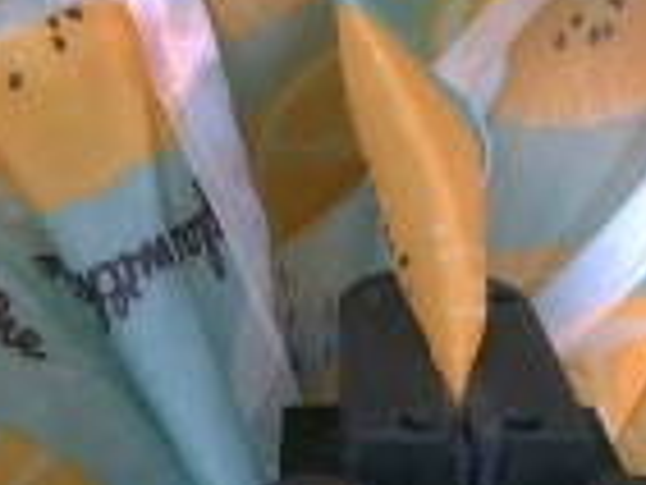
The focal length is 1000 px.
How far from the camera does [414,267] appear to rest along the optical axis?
9.5cm

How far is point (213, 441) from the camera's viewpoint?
0.348 ft

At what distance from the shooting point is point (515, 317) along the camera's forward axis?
0.313 ft

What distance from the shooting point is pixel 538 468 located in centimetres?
7.7

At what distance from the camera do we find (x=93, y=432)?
106mm

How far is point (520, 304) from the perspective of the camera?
0.098m
